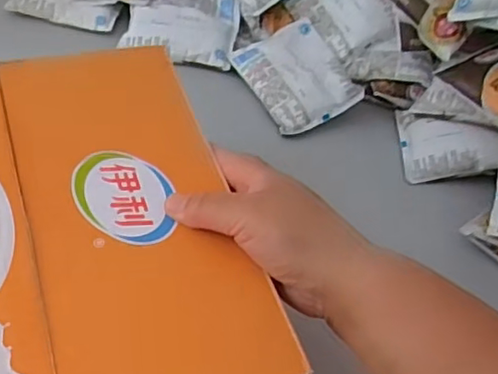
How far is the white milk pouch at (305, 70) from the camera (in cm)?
60.7
